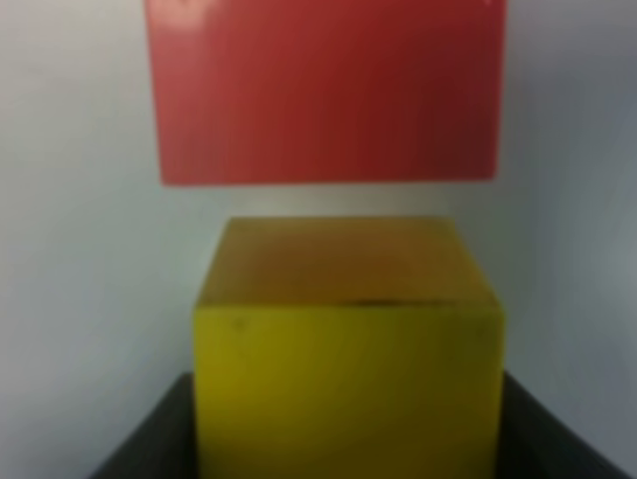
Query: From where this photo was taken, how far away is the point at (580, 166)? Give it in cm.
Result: Close to 11.9 cm.
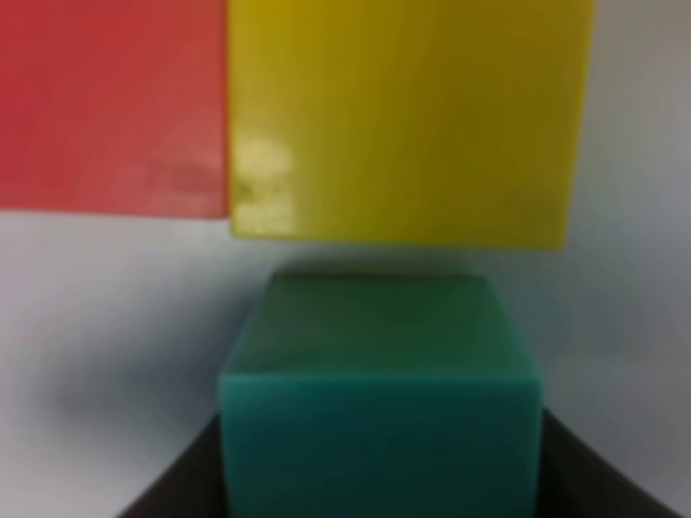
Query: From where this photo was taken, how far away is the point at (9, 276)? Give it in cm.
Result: Close to 11.7 cm.
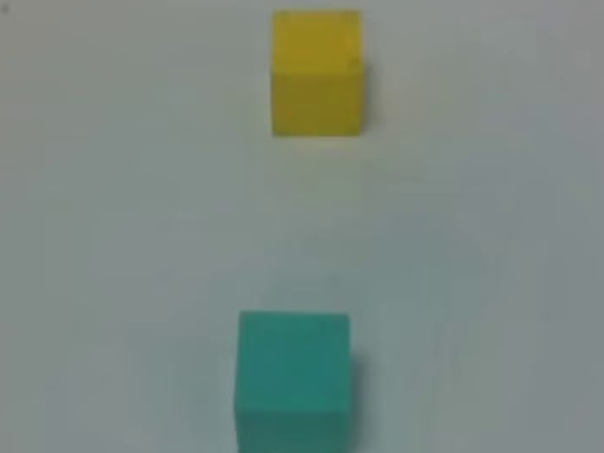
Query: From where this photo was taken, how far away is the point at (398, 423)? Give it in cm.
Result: Close to 38.5 cm.
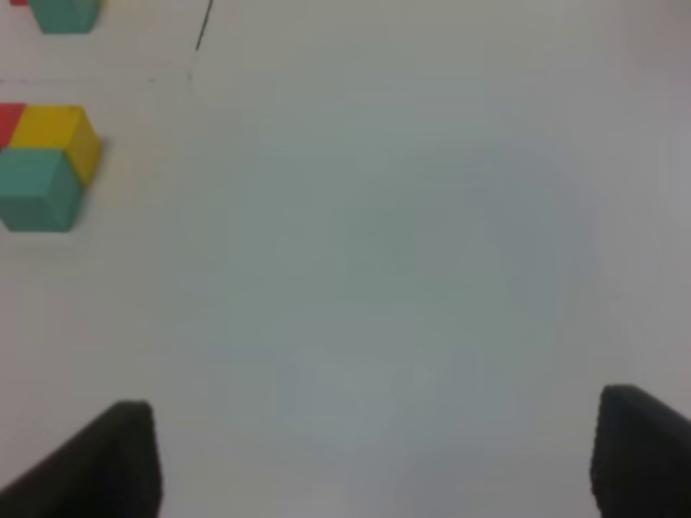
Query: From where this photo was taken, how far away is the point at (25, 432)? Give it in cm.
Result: Close to 35.9 cm.
